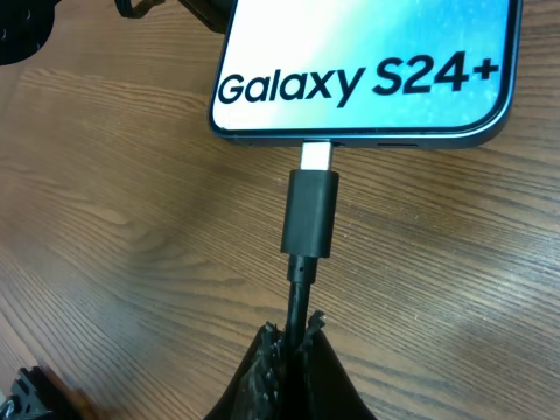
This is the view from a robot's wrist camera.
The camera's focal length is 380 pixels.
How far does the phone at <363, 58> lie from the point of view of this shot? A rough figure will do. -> 85 mm.
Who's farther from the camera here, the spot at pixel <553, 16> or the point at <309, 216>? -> The spot at pixel <553, 16>.
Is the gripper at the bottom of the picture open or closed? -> The gripper looks closed, with its tips together around the cable.
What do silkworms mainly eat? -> mulberry leaves
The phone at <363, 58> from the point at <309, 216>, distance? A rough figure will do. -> 38 mm.
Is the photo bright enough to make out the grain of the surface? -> yes, clearly
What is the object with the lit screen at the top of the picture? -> a smartphone
